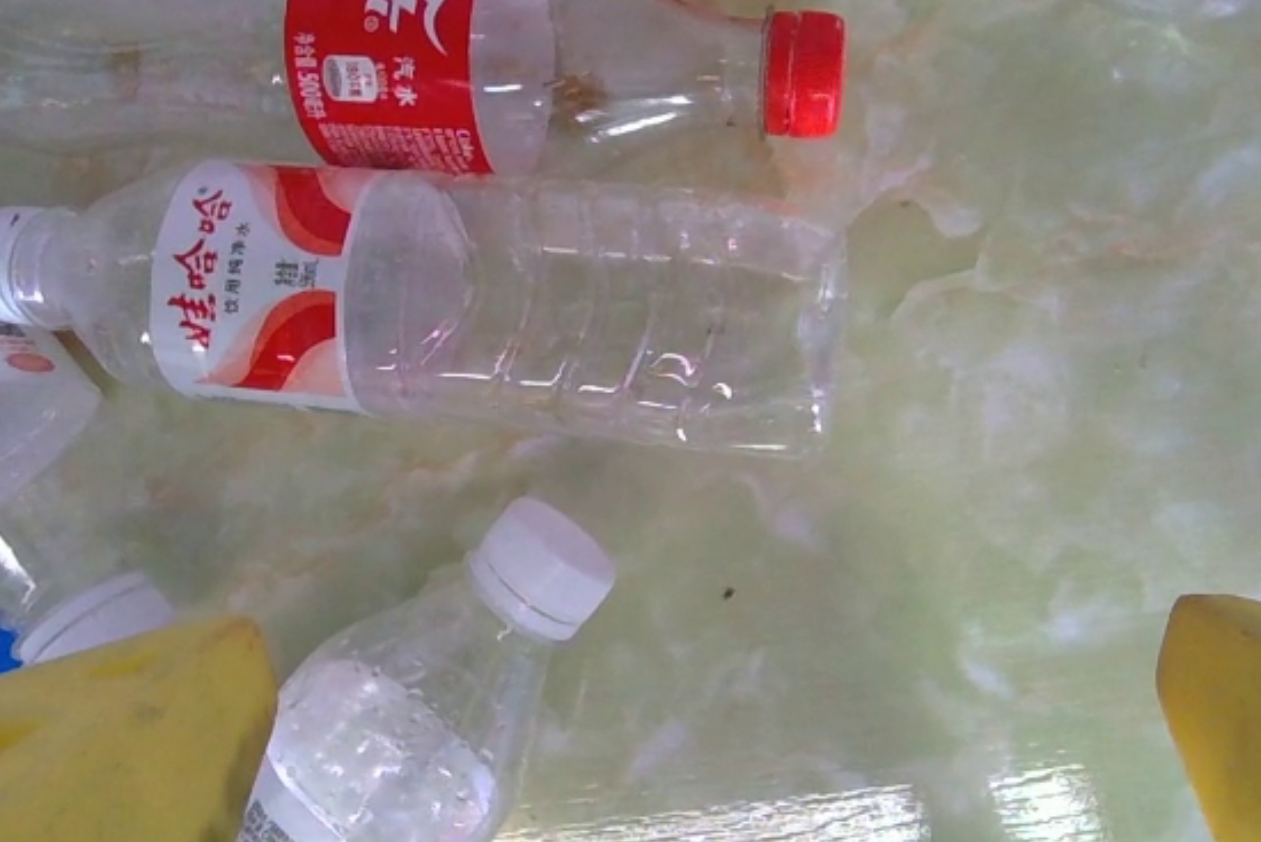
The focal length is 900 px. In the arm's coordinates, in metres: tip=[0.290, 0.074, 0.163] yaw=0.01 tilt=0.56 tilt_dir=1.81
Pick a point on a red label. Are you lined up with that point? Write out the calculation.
Red label: pixel (381, 1)
Where the gripper would land: (790, 498)
Offset right in the image ≈ -0.085 m
Offset up in the image ≈ 0.118 m
Image right, in the arm's axes = (cos(yaw), sin(yaw)) = (cos(0.01), sin(0.01)) = (1.000, 0.010)
Image up, in the arm's axes = (-sin(yaw), cos(yaw)) = (-0.010, 1.000)
Move = offset right × image right + offset up × image up = -0.085 × (1.000, 0.010) + 0.118 × (-0.010, 1.000) = (-0.086, 0.117) m
New position = tip + move = (0.290, 0.074) + (-0.086, 0.117) = (0.204, 0.191) m
Distance to move = √((-0.086)² + 0.117²) = 0.145 m
Lined up (within 0.02 m)? 0.145 ≥ 0.02, so no
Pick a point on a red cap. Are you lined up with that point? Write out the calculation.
Red cap: pixel (805, 42)
Where the gripper would land: (790, 498)
Offset right in the image ≈ 0.009 m
Offset up in the image ≈ 0.109 m
Image right, in the arm's axes = (cos(yaw), sin(yaw)) = (cos(0.01), sin(0.01)) = (1.000, 0.010)
Image up, in the arm's axes = (-sin(yaw), cos(yaw)) = (-0.010, 1.000)
Move = offset right × image right + offset up × image up = 0.009 × (1.000, 0.010) + 0.109 × (-0.010, 1.000) = (0.008, 0.109) m
New position = tip + move = (0.290, 0.074) + (0.008, 0.109) = (0.298, 0.183) m
Distance to move = √(0.008² + 0.109²) = 0.109 m
Lined up (within 0.02 m)? 0.109 ≥ 0.02, so no
